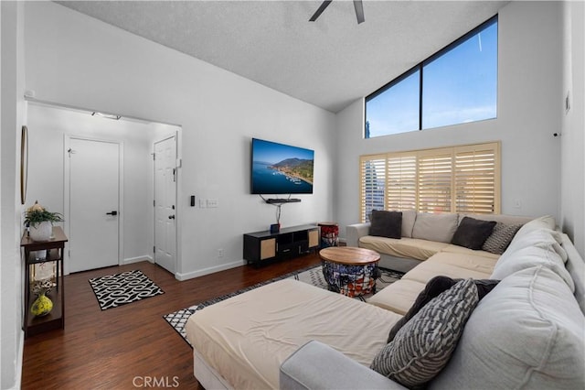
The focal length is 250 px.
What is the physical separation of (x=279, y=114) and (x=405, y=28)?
236 cm

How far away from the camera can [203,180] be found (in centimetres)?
364

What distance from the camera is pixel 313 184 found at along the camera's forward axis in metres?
5.48

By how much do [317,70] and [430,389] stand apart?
442 cm

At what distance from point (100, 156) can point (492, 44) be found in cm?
643

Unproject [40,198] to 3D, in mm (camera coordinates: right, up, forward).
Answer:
(-3445, -44, 3377)

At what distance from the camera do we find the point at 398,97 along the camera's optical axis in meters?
4.97

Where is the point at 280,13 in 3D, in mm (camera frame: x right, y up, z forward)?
(-151, 2215, 3014)

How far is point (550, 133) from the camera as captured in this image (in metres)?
3.37

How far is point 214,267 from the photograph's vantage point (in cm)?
373

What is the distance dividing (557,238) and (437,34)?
3.54 meters

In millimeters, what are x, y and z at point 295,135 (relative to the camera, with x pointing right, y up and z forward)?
(65, 1203, 5039)

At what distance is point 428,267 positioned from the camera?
2.53 m

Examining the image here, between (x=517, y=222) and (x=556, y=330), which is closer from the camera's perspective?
(x=556, y=330)

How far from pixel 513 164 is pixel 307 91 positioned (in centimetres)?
356

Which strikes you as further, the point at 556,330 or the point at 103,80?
the point at 103,80

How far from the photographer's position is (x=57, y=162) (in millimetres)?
3521

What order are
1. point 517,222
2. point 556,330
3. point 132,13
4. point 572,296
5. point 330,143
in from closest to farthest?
1. point 556,330
2. point 572,296
3. point 132,13
4. point 517,222
5. point 330,143

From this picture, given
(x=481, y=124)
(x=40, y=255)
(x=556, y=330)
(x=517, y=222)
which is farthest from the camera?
(x=481, y=124)

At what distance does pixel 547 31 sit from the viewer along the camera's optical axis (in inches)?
133

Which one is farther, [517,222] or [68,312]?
[517,222]

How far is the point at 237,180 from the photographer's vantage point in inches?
160

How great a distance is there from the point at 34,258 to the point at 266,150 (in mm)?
3131
